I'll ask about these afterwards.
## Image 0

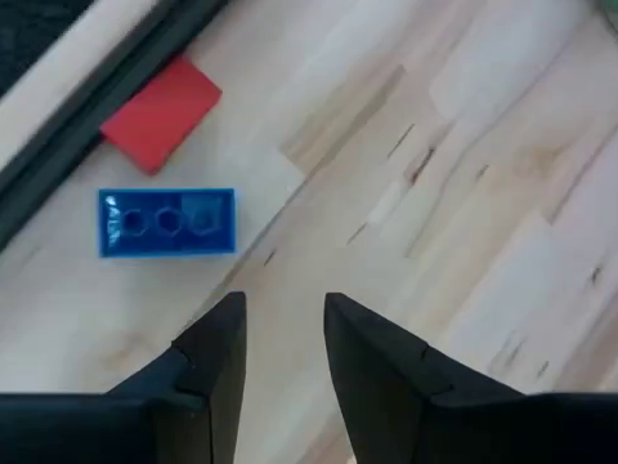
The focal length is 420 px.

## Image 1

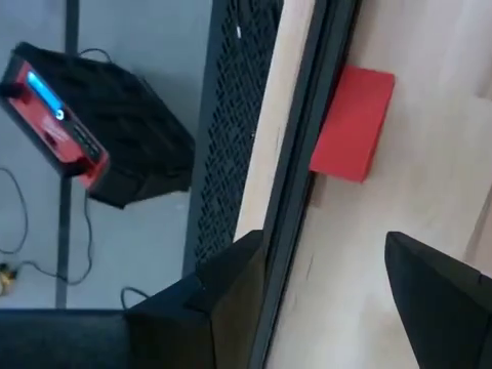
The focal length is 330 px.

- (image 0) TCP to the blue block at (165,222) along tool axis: 9 cm
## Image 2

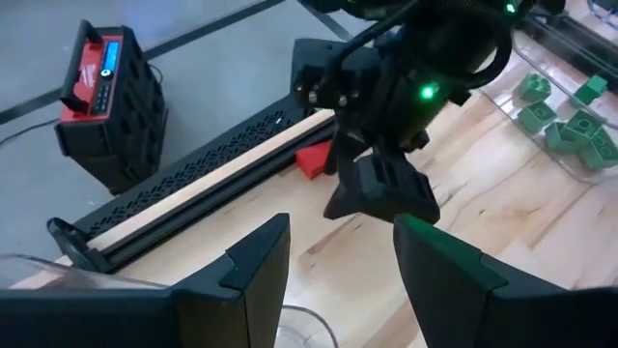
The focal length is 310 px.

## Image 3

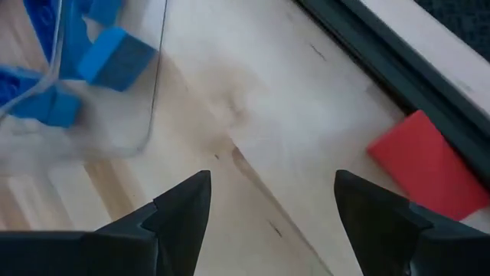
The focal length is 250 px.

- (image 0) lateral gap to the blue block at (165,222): Left: 5 cm
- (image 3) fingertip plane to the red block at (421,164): 2 cm
